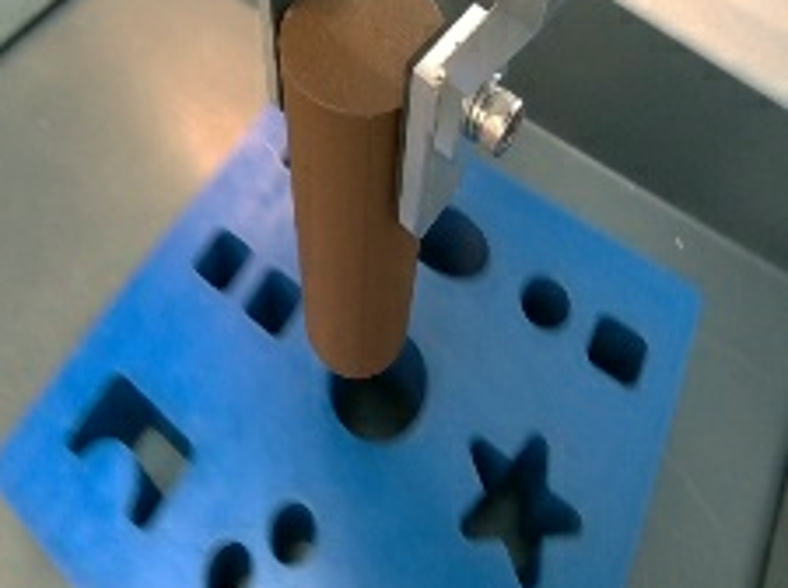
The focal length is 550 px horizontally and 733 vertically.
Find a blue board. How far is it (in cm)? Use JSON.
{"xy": [239, 516], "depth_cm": 21.3}
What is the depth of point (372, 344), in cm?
17.9
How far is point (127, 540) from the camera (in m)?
0.211
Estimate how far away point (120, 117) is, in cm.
38.5
